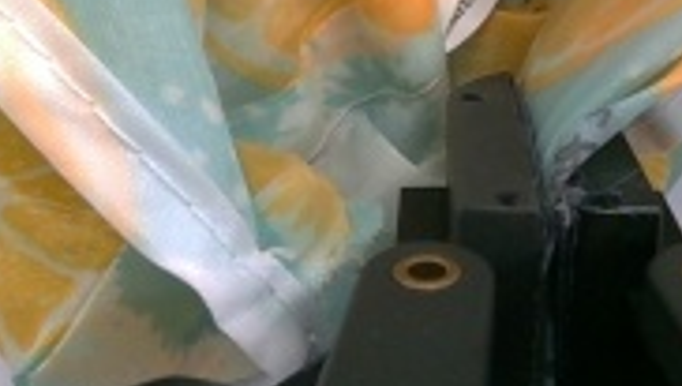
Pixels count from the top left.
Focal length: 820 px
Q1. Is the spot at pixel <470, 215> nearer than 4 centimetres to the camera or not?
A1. no

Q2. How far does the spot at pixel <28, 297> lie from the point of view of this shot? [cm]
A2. approx. 10.2 centimetres

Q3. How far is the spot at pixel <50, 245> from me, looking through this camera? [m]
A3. approx. 0.102 metres

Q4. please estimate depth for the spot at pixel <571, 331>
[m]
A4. approx. 0.081 metres

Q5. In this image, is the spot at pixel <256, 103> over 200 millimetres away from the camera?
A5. no

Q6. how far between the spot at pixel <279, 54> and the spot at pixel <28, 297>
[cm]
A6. approx. 4.2 centimetres

